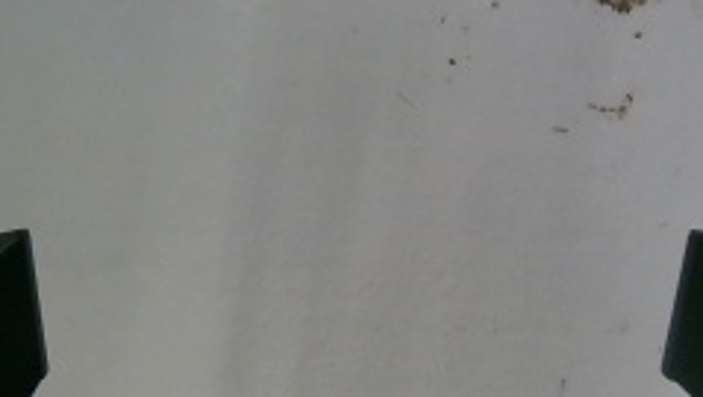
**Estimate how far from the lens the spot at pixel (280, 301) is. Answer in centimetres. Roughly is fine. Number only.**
21

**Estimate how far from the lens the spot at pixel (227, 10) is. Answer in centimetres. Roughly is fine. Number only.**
20

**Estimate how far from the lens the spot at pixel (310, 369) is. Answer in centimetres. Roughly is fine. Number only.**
21

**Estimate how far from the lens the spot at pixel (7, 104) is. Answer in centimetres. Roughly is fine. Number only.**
19

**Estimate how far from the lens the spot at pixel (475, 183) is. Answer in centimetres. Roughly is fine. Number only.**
21

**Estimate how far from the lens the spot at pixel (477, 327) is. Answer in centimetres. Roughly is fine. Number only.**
22

